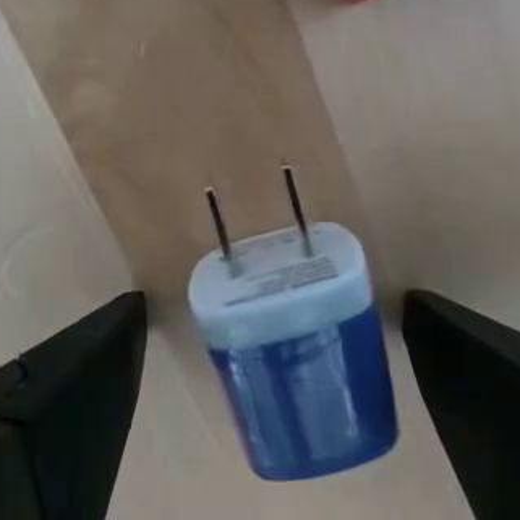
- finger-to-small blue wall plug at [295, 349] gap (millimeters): 27
